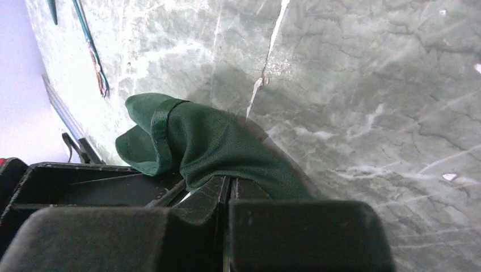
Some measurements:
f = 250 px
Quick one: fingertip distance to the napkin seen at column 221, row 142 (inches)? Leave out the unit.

1.2

